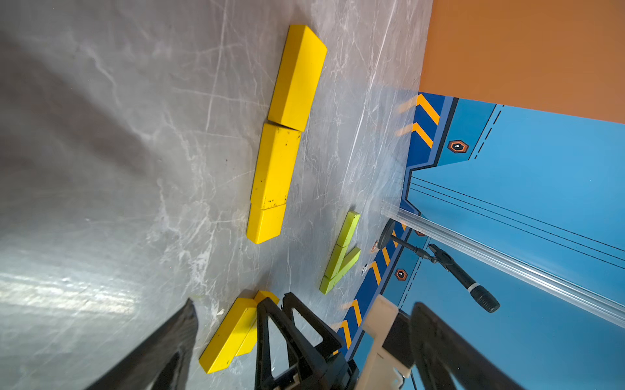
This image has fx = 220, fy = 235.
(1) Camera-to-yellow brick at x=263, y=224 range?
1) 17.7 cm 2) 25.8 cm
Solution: 1)
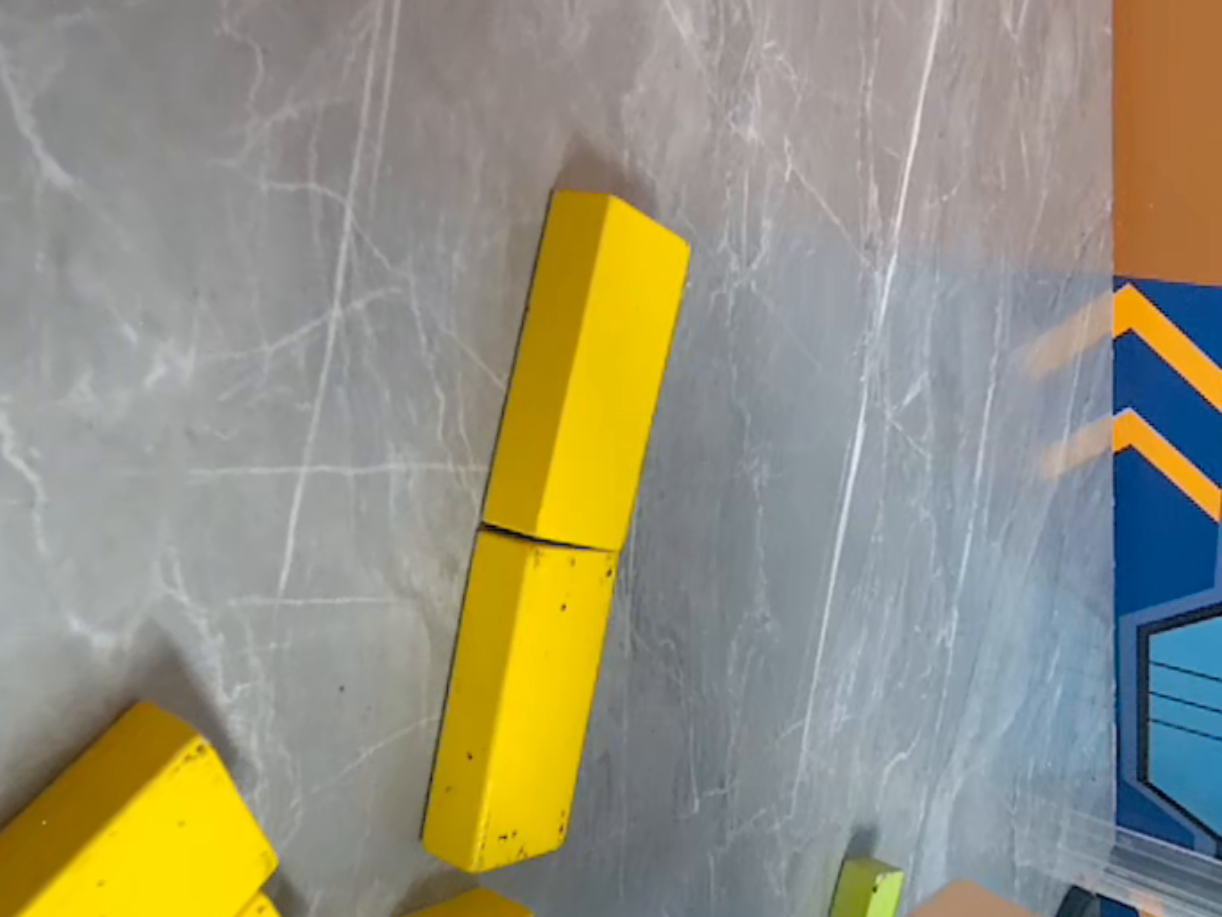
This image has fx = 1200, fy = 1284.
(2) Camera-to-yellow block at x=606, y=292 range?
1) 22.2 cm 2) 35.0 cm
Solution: 1)
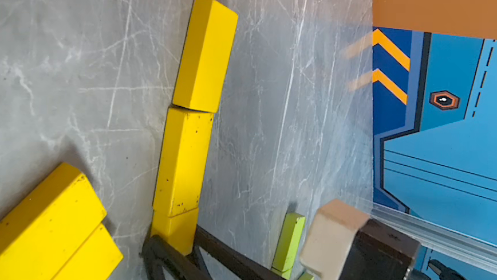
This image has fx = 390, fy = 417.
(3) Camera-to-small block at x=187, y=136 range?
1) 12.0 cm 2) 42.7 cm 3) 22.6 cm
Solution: 3)
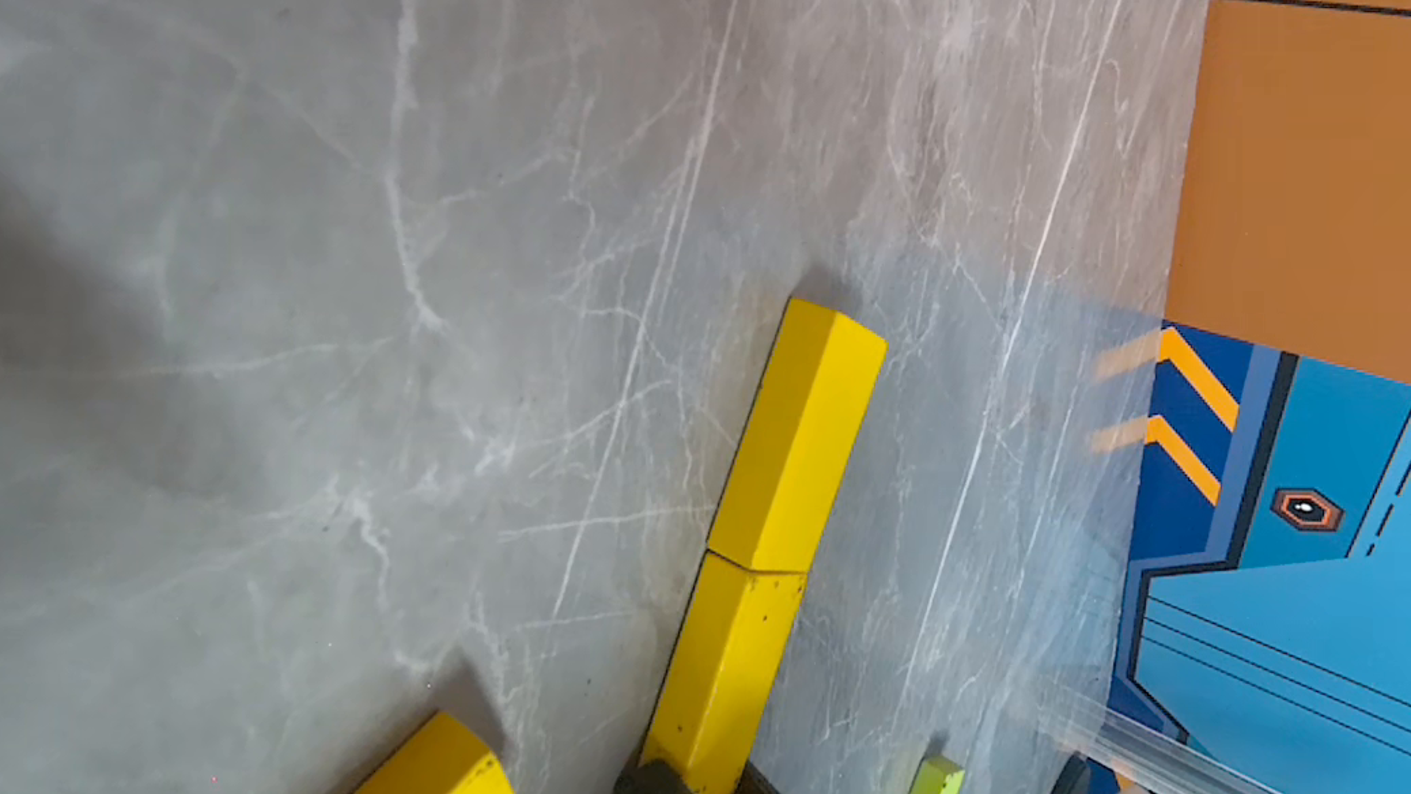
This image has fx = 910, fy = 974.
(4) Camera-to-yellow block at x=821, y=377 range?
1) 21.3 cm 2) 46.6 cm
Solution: 1)
